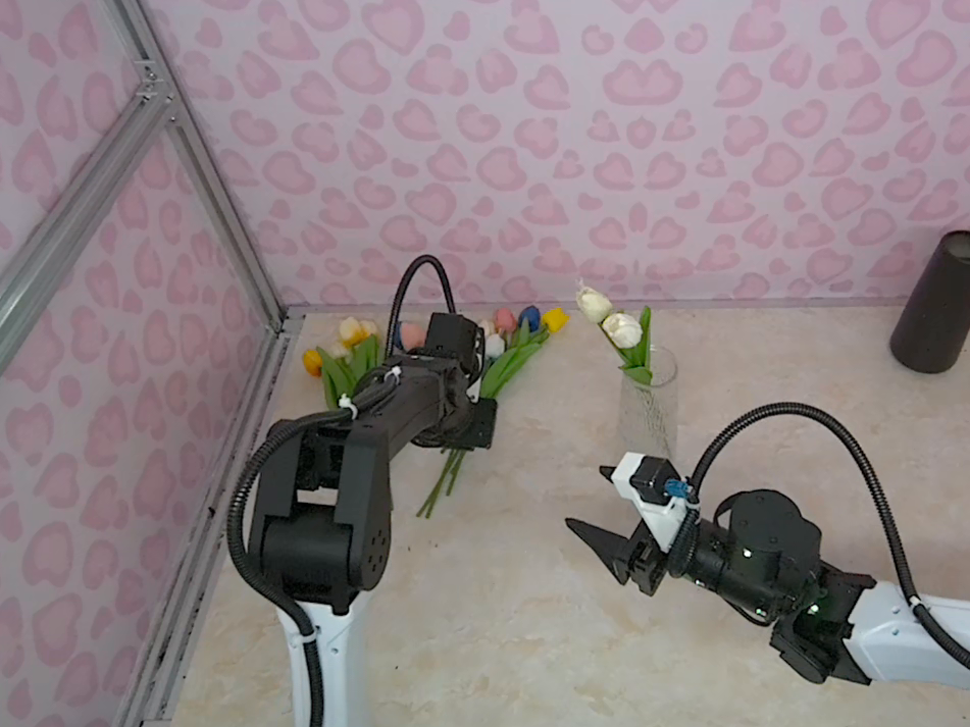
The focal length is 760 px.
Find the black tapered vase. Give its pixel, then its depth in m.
(934, 323), 1.100 m
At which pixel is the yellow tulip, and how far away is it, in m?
(551, 323), 1.176 m
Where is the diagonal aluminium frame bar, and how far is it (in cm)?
(48, 236), 74.6 cm
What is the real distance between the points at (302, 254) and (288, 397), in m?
0.22
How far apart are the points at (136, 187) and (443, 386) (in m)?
0.49
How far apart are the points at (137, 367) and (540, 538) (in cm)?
53.4
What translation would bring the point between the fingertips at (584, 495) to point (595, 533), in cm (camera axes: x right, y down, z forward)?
1.0, 2.7, -5.1
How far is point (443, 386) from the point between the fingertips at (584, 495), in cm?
18.2
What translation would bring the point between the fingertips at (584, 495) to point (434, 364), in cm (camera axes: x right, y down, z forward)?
-15.5, -12.9, 3.1
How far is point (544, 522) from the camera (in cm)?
99.9
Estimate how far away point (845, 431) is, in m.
0.62
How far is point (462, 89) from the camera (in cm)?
98.1
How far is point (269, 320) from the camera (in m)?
1.24
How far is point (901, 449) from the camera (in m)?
1.06
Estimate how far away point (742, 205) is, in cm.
112.4
